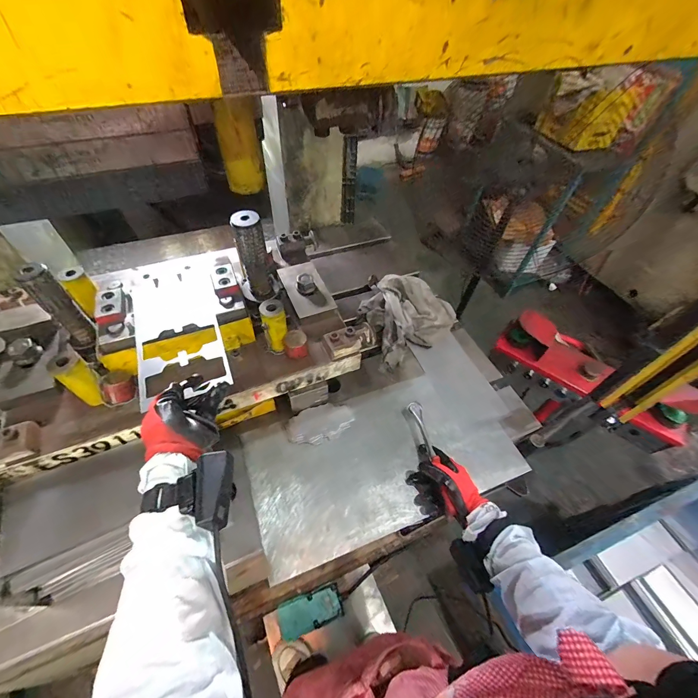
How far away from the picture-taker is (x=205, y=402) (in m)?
0.447

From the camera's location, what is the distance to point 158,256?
1.253 metres

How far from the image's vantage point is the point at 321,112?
336 mm

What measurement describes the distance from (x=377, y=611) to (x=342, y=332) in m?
1.096

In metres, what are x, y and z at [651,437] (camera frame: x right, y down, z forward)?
(0.935, 0.273, 1.036)

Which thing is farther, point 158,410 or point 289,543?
point 289,543

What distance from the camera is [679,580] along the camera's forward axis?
3.481ft

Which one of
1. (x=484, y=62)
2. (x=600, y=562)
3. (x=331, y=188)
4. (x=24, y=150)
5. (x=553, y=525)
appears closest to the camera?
(x=484, y=62)

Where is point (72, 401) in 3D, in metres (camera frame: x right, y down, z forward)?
(-0.449, 0.086, 0.544)

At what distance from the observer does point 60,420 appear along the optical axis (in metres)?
0.530

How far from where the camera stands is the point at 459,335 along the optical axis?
0.851 m

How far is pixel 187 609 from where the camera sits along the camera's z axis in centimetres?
27.2

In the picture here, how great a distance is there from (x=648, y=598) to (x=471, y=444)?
96.5 cm

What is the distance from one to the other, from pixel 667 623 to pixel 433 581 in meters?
0.681

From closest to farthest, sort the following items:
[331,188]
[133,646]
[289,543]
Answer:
[133,646] → [289,543] → [331,188]

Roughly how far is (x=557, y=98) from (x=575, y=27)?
6.138ft

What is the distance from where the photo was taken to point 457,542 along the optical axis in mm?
508

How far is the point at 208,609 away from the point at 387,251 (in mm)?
1086

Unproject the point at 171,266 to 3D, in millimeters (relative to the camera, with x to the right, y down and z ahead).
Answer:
(-332, -154, 628)

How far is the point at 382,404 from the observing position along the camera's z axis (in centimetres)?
69.3

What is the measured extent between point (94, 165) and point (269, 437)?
0.484 metres

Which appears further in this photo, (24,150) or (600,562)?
(600,562)

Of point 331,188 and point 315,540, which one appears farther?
point 331,188
